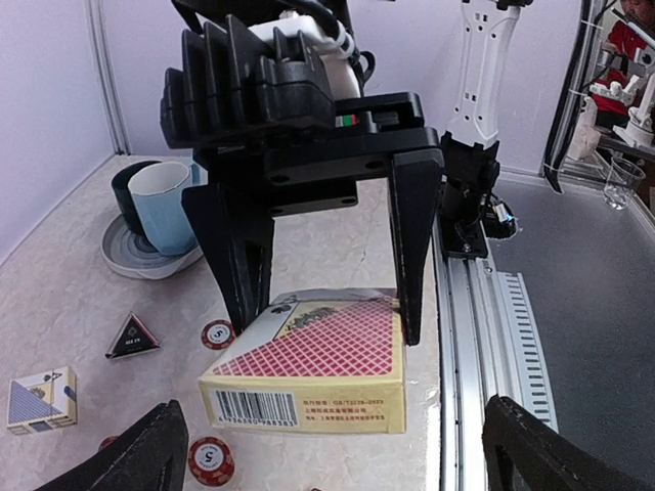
[request] Where is the black triangular marker left-right relative to the gripper fingers, and how far in m? No need to be exact.
[reply] Left: 0.23 metres
[request] how much to nudge the hand left or right for the grey-blue cup
Answer in m. No need to be exact.
[reply] Left: 0.22 metres
[request] How far away from the viewer does the black triangular marker sit in m? No need to be exact.
[reply] 0.37 metres
